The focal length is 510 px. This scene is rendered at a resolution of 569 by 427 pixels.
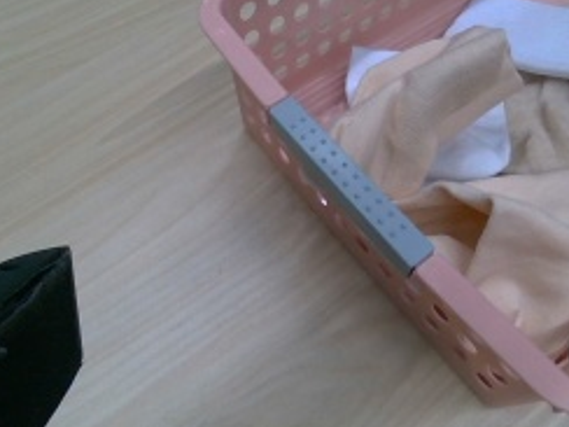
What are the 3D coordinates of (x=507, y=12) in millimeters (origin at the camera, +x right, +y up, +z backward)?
(133, 119, -307)

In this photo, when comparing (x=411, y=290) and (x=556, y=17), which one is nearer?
(x=411, y=290)

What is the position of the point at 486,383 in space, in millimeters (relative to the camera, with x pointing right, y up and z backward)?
(82, -69, -203)

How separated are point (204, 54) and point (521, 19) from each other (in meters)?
0.190

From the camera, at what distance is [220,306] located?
9.48 inches

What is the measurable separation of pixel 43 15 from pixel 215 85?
0.438 ft

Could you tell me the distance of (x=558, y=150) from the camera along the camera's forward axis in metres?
0.251

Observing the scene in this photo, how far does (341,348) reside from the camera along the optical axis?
0.230m

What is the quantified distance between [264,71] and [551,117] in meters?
0.155

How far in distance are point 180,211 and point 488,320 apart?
166 millimetres

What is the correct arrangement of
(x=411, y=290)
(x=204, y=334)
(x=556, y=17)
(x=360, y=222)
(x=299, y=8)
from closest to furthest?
(x=360, y=222), (x=411, y=290), (x=204, y=334), (x=299, y=8), (x=556, y=17)

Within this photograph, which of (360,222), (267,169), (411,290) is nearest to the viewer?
(360,222)

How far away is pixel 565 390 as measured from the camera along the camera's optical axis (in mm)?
140

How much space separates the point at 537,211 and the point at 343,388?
10.9 cm

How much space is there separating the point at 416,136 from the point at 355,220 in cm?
5.6

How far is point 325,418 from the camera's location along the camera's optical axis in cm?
21.6

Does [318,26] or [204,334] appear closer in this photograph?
[204,334]

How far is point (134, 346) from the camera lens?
233mm

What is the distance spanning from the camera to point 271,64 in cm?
26.8

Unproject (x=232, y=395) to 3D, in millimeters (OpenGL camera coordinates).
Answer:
(-23, -81, -222)

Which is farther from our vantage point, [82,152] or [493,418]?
[82,152]

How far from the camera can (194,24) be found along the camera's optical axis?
0.327 m

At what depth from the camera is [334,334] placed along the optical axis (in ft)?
0.765
